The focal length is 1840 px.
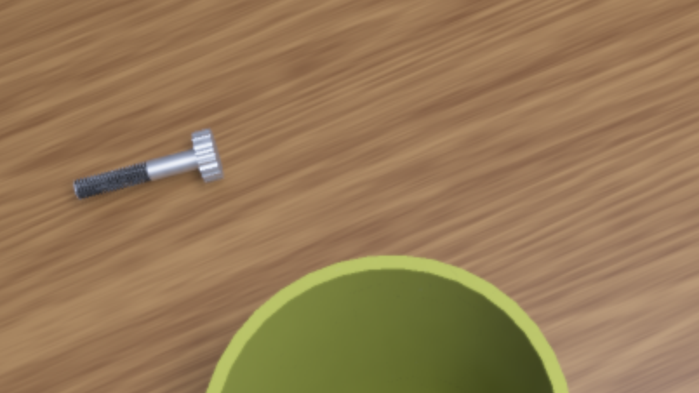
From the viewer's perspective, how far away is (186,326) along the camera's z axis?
1.642ft

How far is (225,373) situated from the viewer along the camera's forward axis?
397 millimetres

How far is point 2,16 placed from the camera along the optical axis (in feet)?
1.76

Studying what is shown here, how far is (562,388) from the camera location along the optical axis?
0.39 metres

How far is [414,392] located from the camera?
18.42 inches

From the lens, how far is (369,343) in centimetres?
43.7

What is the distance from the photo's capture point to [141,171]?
1.661 ft

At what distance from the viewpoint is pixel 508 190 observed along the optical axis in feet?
1.65

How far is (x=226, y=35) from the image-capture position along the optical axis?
0.53 metres

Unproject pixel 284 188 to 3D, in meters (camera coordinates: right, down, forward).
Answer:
(-0.018, -0.002, 0.510)
